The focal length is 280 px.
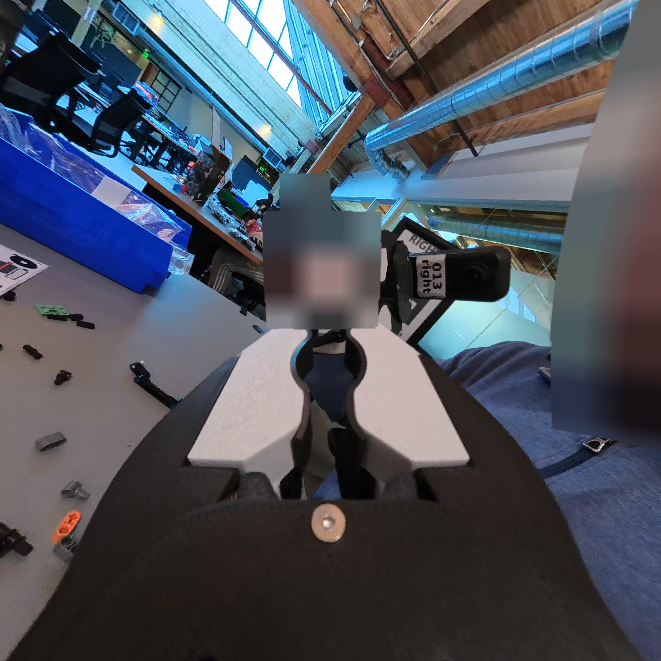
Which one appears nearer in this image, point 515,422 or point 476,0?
point 515,422

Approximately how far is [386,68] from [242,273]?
3457 millimetres

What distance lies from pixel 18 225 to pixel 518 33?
150.04 inches

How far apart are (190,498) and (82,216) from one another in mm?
484

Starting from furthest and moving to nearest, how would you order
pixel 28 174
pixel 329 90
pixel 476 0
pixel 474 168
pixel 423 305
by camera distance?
pixel 329 90 > pixel 474 168 > pixel 476 0 > pixel 423 305 > pixel 28 174

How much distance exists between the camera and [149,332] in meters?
0.40

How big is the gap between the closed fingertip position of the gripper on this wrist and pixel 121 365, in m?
0.29

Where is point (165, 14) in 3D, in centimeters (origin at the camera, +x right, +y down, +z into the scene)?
(-289.6, -553.5, 486.5)

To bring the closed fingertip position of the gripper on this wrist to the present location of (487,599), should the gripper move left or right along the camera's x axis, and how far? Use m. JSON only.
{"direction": "right", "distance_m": 0.023}

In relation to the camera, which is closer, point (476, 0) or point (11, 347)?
point (11, 347)

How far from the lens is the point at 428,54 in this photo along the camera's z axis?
319.3cm

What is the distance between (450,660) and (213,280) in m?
2.20

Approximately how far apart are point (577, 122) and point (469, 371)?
3.37 meters

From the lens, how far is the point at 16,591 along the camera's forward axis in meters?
0.15

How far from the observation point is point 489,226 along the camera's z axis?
3.45 m

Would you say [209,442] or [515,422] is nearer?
[209,442]

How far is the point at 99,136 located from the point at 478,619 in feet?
11.96

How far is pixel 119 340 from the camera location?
343 mm

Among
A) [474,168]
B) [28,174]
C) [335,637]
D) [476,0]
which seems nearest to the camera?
[335,637]

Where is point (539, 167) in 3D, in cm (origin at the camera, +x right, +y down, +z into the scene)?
(184.6, -144.2, 244.7)

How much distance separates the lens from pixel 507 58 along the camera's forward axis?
181.9 centimetres

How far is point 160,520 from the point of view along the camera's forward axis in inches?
2.08

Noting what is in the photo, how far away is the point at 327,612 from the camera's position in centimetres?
4.0

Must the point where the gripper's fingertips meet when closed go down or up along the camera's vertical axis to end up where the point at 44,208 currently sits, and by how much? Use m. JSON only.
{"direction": "up", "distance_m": 0.145}

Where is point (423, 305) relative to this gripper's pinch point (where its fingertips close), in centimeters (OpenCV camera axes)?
(23.3, -4.8, 54.1)

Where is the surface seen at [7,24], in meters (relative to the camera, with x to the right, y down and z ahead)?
(-0.474, -0.448, 0.407)

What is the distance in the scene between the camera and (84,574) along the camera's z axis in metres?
0.05
